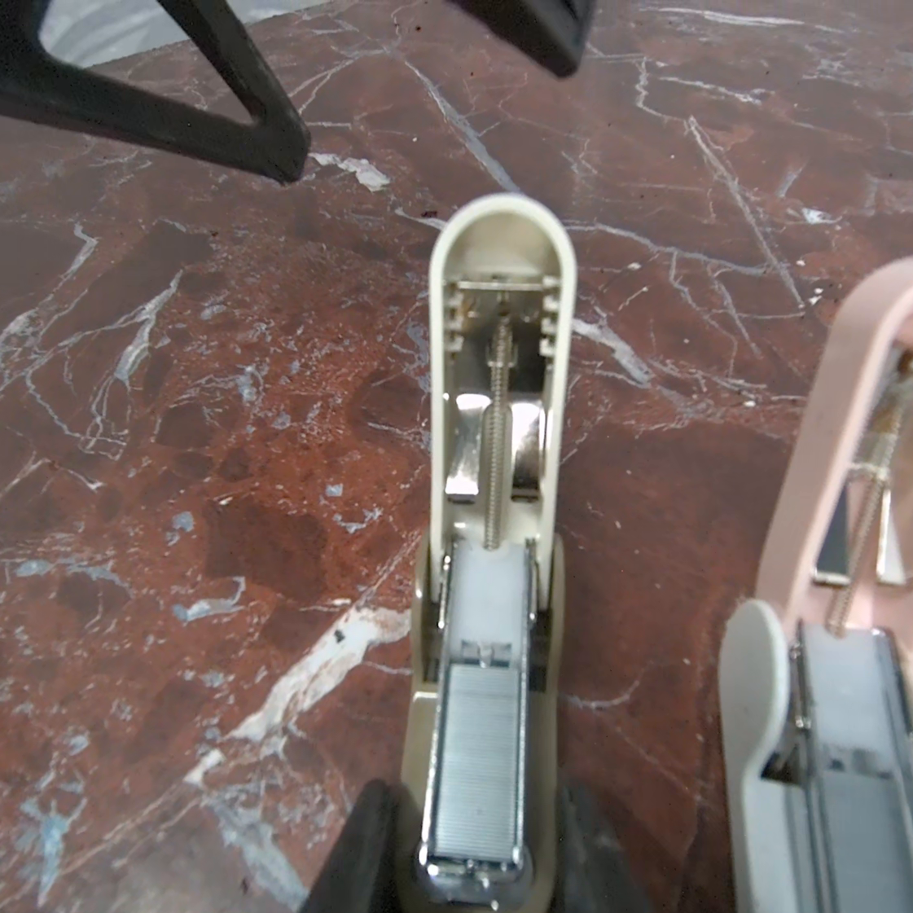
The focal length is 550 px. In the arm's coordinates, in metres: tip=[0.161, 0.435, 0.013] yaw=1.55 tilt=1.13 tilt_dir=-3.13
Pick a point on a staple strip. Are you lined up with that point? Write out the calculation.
Staple strip: at (480, 762)
Going straight down, the gripper lands at: (460, 807)
Offset right in the image ≈ 0.004 m
Offset up in the image ≈ 0.003 m
Image right, in the arm's axes = (cos(yaw), sin(yaw)) = (cos(1.55), sin(1.55)) = (0.021, 1.000)
Image up, in the arm's axes = (-sin(yaw), cos(yaw)) = (-1.000, 0.021)
Move = offset right * image right + offset up * image up = 0.004 * (0.021, 1.000) + 0.003 * (-1.000, 0.021) = (-0.003, 0.004) m
Target = tip + move = (0.161, 0.435) + (-0.003, 0.004) = (0.158, 0.439) m
Length of the move = sqrt((-0.003)^2 + 0.004^2) = 0.005 m
Lined up (within 0.02 m)? 0.005 < 0.02, so yes
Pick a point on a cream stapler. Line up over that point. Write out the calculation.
Cream stapler: at (492, 593)
Going straight down, the gripper lands at: (460, 807)
Offset right in the image ≈ 0.007 m
Offset up in the image ≈ 0.028 m
Image right, in the arm's axes = (cos(yaw), sin(yaw)) = (cos(1.55), sin(1.55)) = (0.021, 1.000)
Image up, in the arm's axes = (-sin(yaw), cos(yaw)) = (-1.000, 0.021)
Move = offset right * image right + offset up * image up = 0.007 * (0.021, 1.000) + 0.028 * (-1.000, 0.021) = (-0.028, 0.008) m
Target = tip + move = (0.161, 0.435) + (-0.028, 0.008) = (0.133, 0.443) m
Length of the move = sqrt((-0.028)^2 + 0.008^2) = 0.029 m
Lined up to begin with (within 0.02 m)? 0.029 >= 0.02, so no
